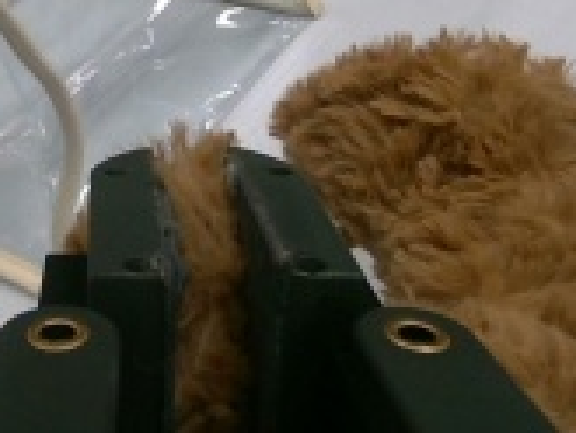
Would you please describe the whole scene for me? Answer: Two dark gripper jaws reach up from the bottom of the photo, with fluffy brown material between them. More of the fluffy brown material lies to the right on a pale surface. Shiny clear plastic and a cream-coloured cord-like strip are at the upper left.
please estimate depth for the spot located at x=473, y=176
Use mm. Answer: Approximately 181 millimeters
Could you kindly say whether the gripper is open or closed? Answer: The gripper is closed on some fluffy brown material, which keeps its jaws slightly apart.
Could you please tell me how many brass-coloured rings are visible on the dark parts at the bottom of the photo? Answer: There are two brass-coloured rings, one on the left and one on the right.
